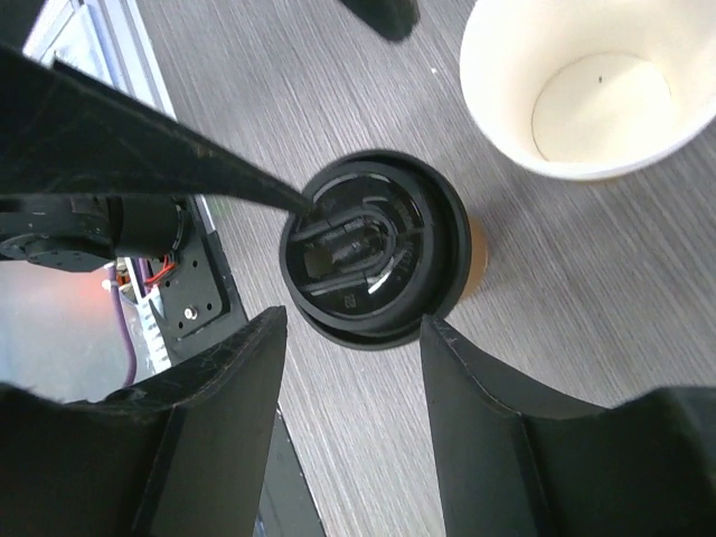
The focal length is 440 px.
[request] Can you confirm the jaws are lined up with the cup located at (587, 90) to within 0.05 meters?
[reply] nope
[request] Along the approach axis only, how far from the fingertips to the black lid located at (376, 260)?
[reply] 3.4 centimeters
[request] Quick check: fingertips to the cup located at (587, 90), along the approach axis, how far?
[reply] 12.5 centimeters
